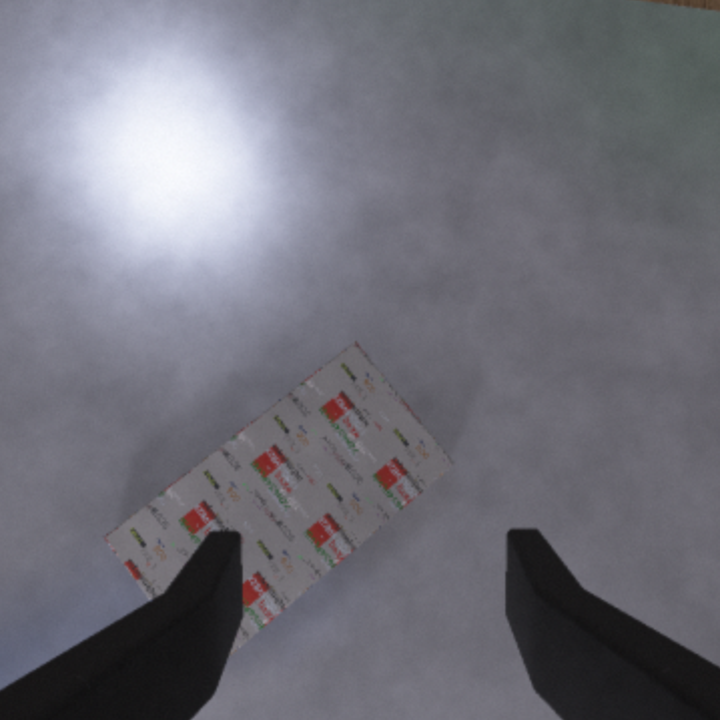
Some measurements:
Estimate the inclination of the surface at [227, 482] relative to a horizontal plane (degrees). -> 0
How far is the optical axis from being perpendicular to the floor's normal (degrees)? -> 80
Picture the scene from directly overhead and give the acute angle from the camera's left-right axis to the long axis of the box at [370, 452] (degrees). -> 39
